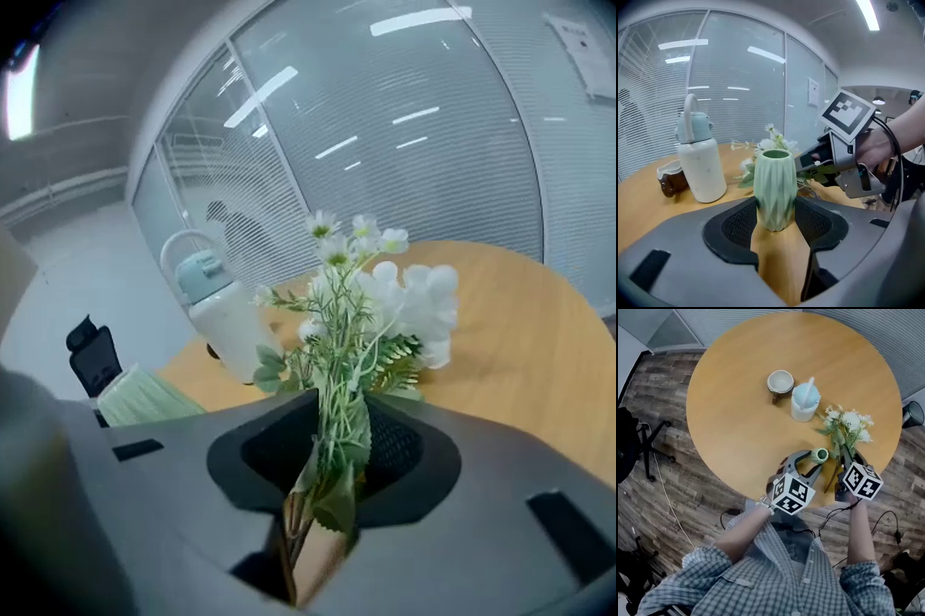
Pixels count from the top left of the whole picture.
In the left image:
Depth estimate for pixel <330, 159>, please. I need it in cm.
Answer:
66.7cm.
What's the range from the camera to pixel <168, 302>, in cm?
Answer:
207.2cm.
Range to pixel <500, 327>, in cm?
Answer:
12.2cm.
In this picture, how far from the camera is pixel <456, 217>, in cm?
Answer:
54.5cm.
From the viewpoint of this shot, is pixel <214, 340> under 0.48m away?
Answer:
Yes.
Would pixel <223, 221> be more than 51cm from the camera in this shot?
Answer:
Yes.
